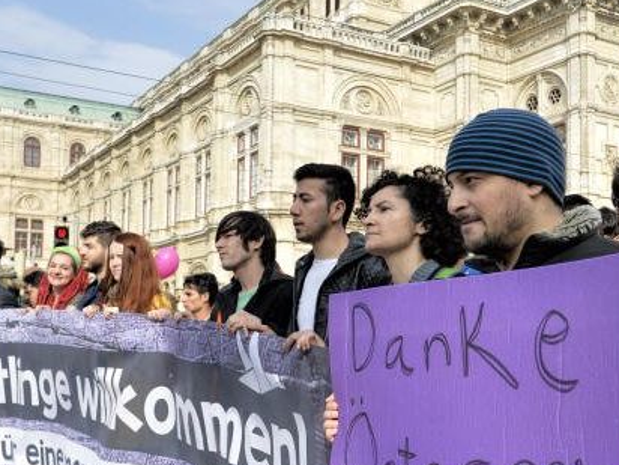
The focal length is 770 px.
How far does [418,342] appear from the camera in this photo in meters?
2.04

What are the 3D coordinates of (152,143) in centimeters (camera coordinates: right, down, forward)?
(-840, -473, 4187)

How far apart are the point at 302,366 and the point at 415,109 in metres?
29.6

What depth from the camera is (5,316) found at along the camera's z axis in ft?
16.9

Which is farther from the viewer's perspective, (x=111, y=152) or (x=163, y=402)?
(x=111, y=152)

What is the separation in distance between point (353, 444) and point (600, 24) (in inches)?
1114

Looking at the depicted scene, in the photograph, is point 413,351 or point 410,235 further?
point 410,235

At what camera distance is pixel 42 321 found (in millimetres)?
4840

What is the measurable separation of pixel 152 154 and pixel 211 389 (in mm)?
39384

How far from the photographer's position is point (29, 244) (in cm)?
6921

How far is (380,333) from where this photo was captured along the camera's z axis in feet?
7.28

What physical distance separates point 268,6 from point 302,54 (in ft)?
50.2

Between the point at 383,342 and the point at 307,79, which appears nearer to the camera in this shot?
the point at 383,342

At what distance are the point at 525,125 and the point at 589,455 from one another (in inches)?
32.3

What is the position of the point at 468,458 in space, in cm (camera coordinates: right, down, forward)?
(38, 54, 182)

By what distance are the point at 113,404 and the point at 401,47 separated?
2862 cm

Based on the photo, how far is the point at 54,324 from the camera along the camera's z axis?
473cm

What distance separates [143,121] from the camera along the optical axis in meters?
42.5

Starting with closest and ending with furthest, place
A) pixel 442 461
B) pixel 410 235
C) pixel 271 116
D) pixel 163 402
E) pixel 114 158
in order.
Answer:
1. pixel 442 461
2. pixel 410 235
3. pixel 163 402
4. pixel 271 116
5. pixel 114 158

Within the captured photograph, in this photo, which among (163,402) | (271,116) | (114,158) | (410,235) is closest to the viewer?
(410,235)

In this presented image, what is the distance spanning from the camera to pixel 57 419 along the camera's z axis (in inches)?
180

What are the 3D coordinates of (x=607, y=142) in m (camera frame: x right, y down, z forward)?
(10.43, -3.15, 26.78)

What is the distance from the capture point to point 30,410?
190 inches
